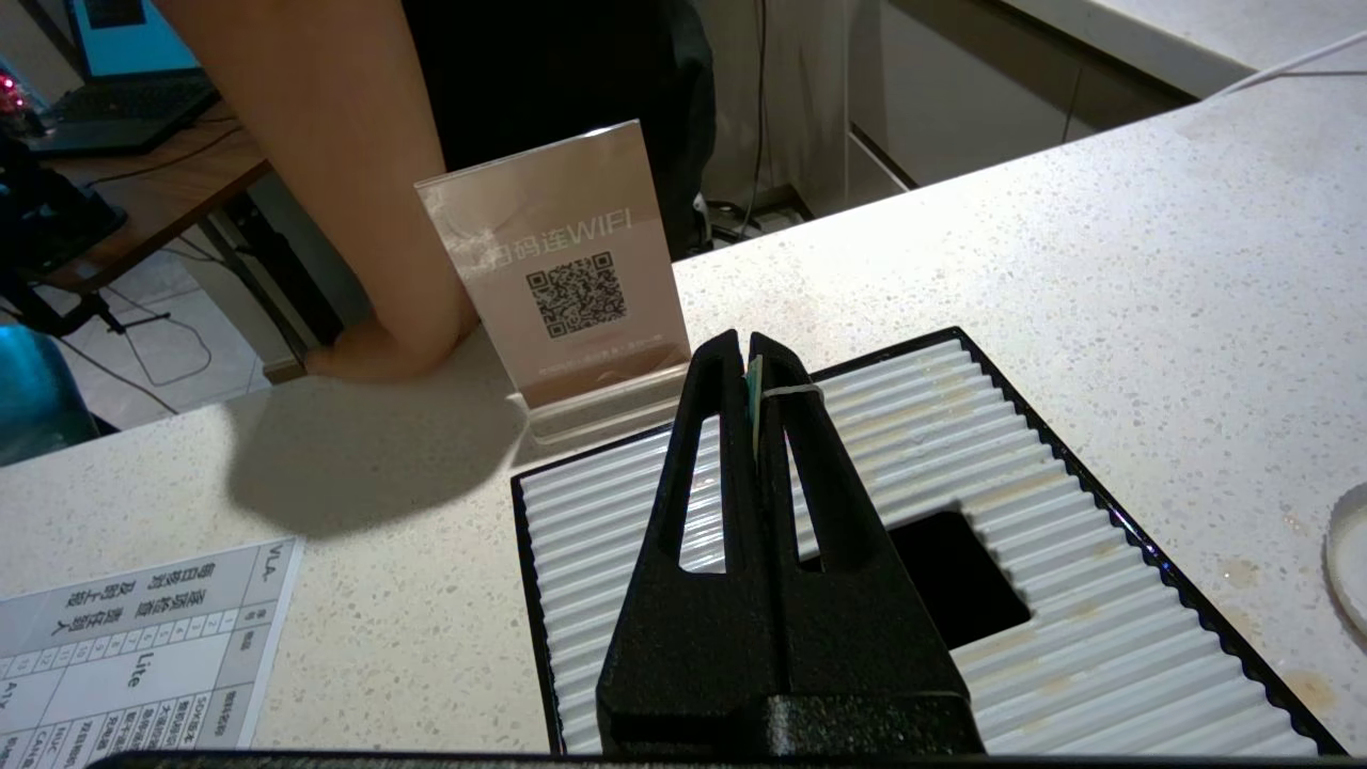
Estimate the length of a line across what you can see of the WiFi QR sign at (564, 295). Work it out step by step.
Real size ≈ 10.1 cm
Opposite edges: (481, 320), (671, 264)
Apparent size = √((671 - 481)² + (320 - 264)²) = 198 px
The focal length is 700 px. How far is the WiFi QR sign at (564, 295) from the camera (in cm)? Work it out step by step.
Depth = focal length · real size / apparent size = 700 · 10.1 / 198 = 35.7 cm
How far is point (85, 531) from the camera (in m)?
0.409
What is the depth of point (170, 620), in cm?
35.6
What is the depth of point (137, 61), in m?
1.161
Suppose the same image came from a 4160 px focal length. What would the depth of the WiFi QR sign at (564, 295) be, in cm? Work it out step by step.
Depth = focal length · real size / apparent size = 4160 · 10.1 / 198 = 212.2 cm
